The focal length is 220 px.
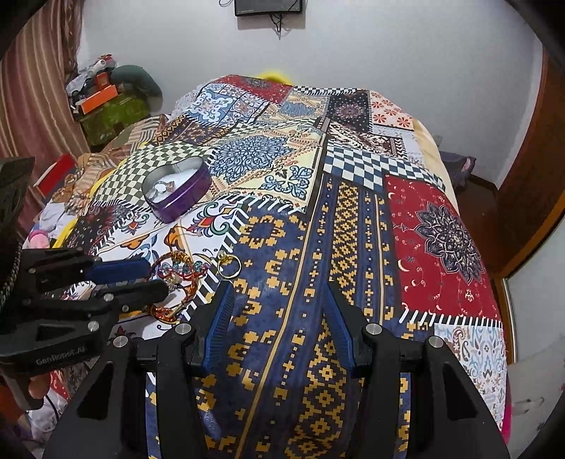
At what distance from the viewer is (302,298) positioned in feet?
0.47

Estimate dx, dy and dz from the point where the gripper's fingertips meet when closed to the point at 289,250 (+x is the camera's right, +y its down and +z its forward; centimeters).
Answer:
(1.1, -2.2, 4.8)

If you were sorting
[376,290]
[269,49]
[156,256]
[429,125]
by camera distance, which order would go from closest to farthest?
[376,290], [156,256], [269,49], [429,125]

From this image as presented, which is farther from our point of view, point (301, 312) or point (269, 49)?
point (269, 49)

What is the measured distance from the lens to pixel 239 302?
14.9cm

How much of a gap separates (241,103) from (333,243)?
1.769 ft

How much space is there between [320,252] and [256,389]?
0.382ft

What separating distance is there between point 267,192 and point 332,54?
4.351ft

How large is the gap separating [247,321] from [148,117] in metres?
1.96

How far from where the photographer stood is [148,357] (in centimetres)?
6.1

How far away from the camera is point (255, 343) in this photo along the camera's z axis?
0.391 feet

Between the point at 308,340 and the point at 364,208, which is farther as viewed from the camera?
the point at 364,208

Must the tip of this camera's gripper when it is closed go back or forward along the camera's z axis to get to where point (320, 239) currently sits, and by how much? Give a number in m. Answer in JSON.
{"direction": "forward", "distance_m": 0.060}

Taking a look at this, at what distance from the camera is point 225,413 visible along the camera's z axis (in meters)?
0.08

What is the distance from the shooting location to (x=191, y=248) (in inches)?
7.37

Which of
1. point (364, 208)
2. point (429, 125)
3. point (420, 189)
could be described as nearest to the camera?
point (364, 208)

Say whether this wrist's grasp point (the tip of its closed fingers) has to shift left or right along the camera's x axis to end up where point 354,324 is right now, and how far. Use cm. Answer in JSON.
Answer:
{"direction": "right", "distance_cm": 3.1}

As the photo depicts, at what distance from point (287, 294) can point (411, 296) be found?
107 millimetres

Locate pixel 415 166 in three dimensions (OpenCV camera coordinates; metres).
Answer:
(0.231, -0.110, 0.295)

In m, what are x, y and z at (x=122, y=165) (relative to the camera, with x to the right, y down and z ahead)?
(-0.316, -0.139, 0.354)

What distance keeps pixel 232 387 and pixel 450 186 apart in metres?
0.59

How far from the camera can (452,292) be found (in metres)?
0.15

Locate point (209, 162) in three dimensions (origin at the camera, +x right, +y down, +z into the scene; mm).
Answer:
(-105, -112, 325)

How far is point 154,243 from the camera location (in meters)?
0.20

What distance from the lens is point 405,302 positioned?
0.15 metres

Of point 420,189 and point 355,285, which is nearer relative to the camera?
point 355,285

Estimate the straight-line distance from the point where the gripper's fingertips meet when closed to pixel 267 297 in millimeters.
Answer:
23
